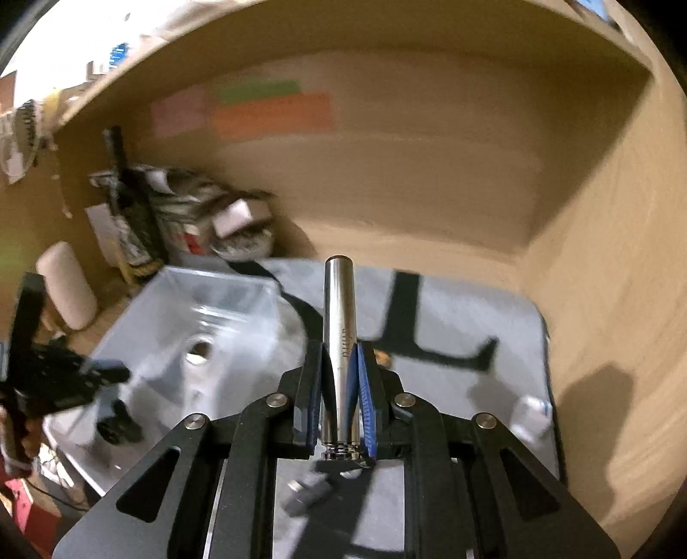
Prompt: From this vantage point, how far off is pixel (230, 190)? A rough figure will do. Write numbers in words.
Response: forty-four centimetres

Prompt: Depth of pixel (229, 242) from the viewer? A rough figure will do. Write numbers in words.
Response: forty centimetres

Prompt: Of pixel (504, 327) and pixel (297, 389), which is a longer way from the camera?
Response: pixel (504, 327)

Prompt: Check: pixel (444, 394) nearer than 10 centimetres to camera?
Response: no

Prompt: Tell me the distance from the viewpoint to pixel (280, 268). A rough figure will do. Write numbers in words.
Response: forty-one centimetres

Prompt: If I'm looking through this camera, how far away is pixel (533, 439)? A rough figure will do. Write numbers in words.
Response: eighteen centimetres

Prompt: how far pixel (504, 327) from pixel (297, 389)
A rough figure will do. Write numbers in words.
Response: thirty-one centimetres

